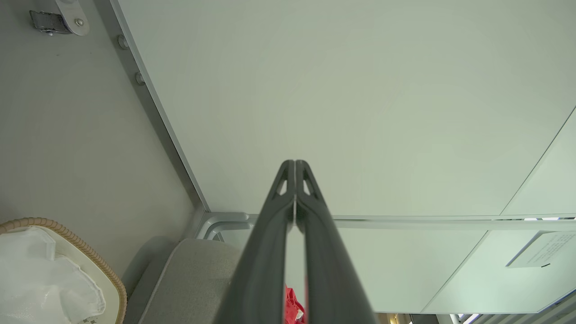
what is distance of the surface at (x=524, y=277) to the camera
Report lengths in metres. roughly 0.900 metres
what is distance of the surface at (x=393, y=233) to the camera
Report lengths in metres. roughly 0.819 metres
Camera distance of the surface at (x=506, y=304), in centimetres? roughly 104.9 centimetres
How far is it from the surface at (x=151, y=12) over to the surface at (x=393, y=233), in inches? roughly 39.4 inches
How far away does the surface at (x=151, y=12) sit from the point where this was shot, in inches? roughly 18.8 inches
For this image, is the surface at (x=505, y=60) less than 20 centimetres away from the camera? no
